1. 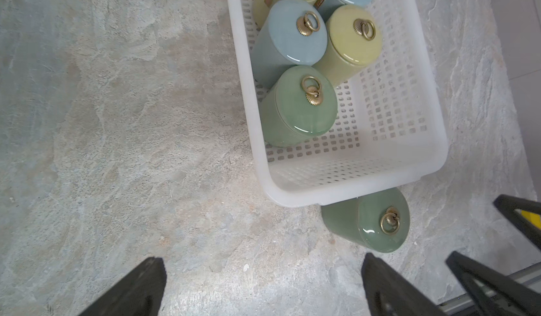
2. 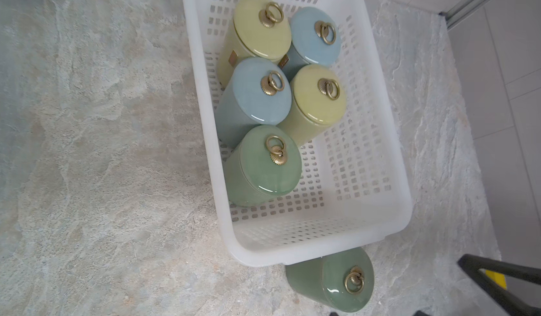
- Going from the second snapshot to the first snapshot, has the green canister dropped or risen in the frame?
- risen
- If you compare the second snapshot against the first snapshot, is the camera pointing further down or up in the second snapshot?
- up
